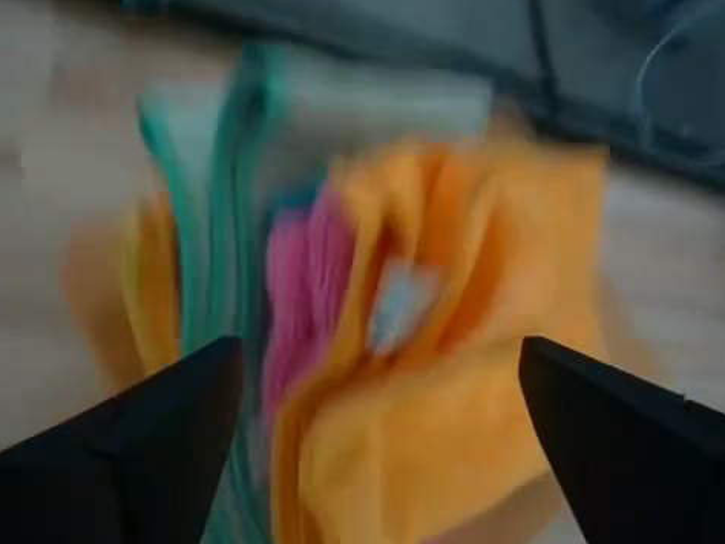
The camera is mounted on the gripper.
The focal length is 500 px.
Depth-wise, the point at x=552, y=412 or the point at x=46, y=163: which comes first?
the point at x=552, y=412
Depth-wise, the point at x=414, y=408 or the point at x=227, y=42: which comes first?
the point at x=414, y=408
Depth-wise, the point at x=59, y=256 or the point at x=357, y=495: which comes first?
the point at x=357, y=495
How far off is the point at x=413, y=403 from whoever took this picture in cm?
18.0 centimeters
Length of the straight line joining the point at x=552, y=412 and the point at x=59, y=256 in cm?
20.8 centimeters
